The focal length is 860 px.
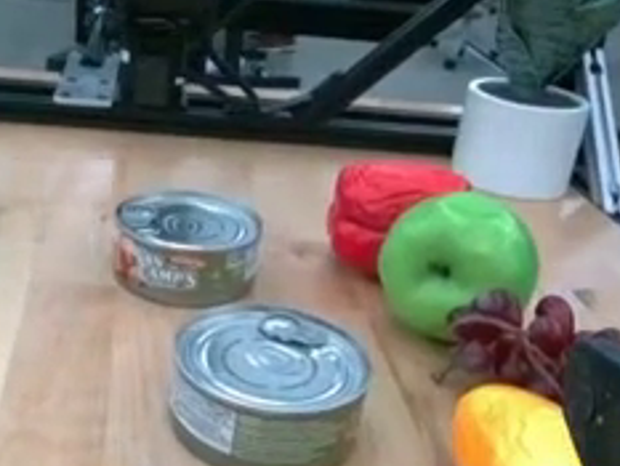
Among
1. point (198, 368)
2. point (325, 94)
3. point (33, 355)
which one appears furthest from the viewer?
point (325, 94)

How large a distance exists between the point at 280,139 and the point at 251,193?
0.133m

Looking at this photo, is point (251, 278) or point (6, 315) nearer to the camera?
point (6, 315)

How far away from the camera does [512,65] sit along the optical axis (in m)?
0.744

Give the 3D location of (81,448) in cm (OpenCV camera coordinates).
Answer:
(-9.8, 9.3, 36.0)

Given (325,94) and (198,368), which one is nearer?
(198,368)

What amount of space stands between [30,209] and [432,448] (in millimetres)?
319

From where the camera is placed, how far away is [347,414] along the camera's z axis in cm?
36.8

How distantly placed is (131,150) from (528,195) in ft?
1.066

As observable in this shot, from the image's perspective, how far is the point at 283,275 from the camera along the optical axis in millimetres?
539

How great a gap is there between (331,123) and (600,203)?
0.231 metres

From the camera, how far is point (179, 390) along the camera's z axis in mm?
367

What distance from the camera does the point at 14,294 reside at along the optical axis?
46.6 centimetres

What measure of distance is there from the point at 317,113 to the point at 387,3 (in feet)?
1.469

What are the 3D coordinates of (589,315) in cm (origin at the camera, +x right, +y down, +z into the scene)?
(16.5, 5.0, 54.9)

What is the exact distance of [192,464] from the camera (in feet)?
1.186

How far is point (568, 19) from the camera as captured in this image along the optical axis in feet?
2.316

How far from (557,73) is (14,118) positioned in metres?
0.461

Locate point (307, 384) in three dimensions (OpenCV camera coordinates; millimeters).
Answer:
(-3, 64, 370)

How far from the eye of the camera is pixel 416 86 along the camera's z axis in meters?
0.862

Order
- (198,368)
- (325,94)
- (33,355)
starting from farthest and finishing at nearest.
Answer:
(325,94)
(33,355)
(198,368)

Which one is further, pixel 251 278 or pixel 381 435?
pixel 251 278

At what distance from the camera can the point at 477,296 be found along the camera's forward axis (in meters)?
0.457
